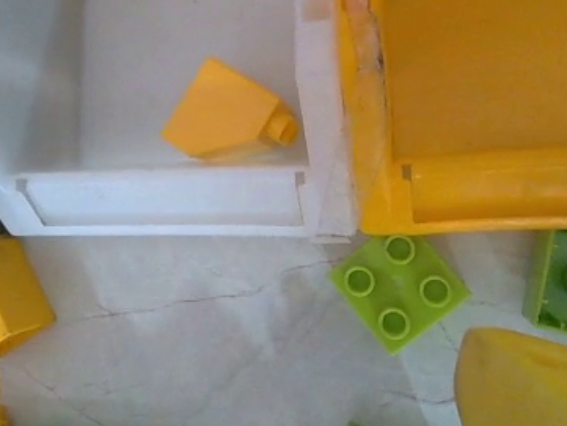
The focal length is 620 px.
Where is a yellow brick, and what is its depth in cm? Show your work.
Pixel: (226, 117)
Opposite edges: (184, 95), (271, 148)
Span in pixels = sqrt((271 - 184)^2 + (148 - 95)^2) = 102 px
Real span ≈ 3.4 cm
Distance from the camera = focal length * real span / span in pixels = 620 * 3.4 / 102 = 20.7 cm
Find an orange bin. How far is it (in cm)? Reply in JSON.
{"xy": [533, 73], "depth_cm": 20.2}
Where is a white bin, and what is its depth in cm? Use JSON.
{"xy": [62, 46], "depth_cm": 24.0}
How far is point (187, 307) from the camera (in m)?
0.23
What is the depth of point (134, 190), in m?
0.20
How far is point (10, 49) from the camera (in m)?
0.21
